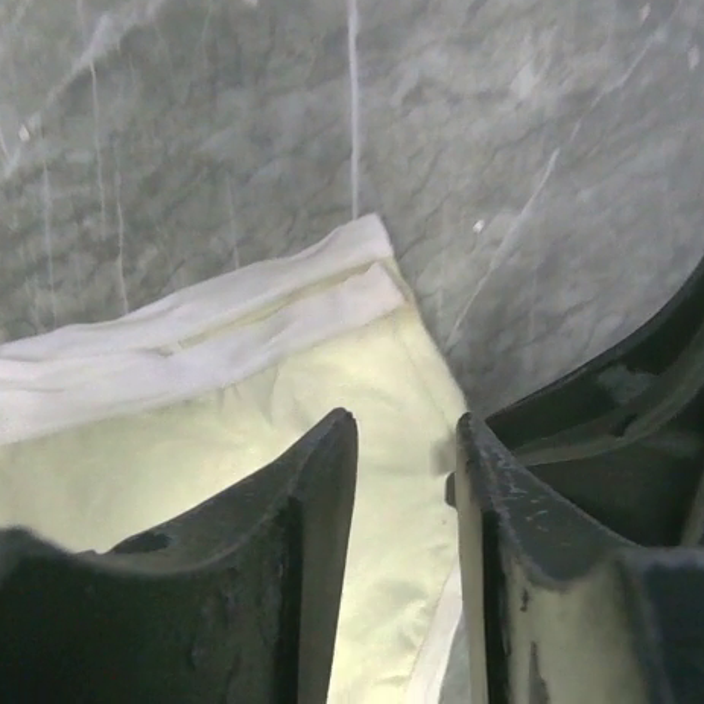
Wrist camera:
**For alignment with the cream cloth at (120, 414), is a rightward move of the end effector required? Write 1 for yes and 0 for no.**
0

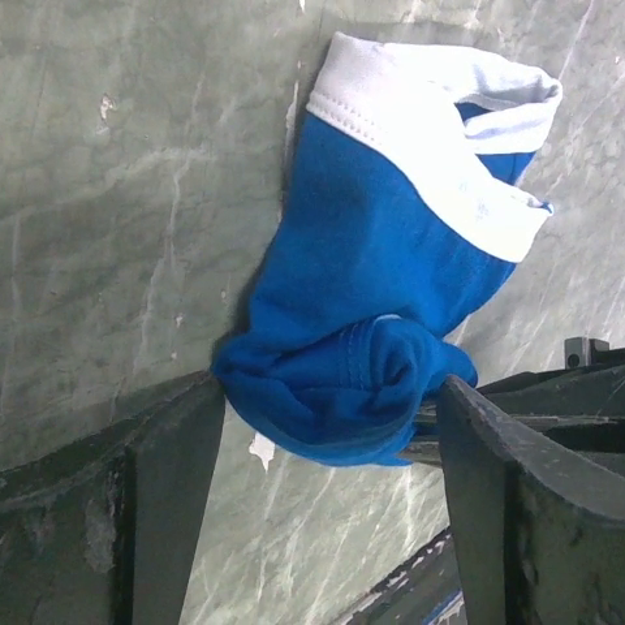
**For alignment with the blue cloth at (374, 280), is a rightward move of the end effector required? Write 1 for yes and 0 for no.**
1

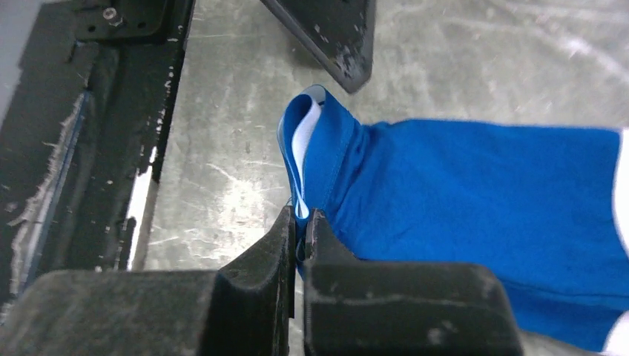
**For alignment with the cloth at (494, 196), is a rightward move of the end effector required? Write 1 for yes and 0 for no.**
1

